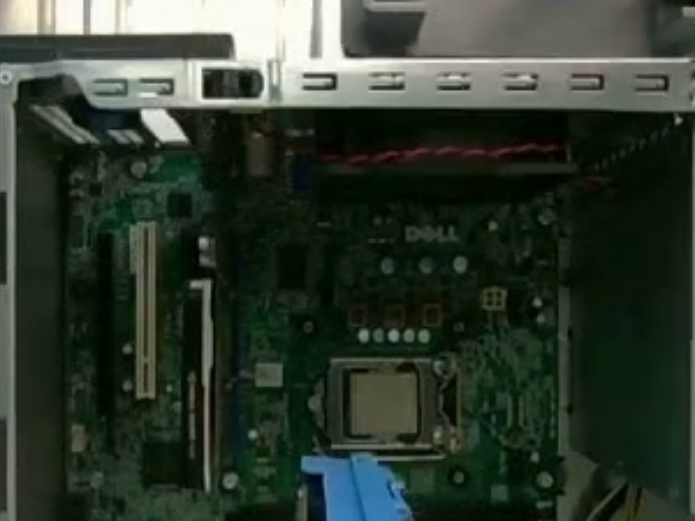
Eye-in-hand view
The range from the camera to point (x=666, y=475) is 0.340 m.
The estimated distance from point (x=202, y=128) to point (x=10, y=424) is 0.166 m.
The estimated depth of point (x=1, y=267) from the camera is 0.300 m.
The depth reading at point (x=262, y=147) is 0.430 m.
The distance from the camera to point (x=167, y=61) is 0.303 m.
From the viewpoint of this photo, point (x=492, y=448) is 0.456 m away.
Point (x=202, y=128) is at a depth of 0.409 m.
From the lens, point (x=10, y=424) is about 0.297 m away.
